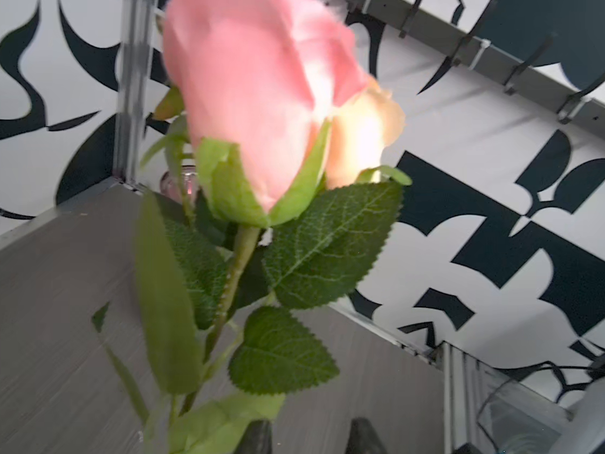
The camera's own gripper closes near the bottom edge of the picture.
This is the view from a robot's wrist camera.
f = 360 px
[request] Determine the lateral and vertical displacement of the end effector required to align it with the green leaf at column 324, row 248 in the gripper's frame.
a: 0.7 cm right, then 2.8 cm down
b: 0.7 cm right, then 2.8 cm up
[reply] b
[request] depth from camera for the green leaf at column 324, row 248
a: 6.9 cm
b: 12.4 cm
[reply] b
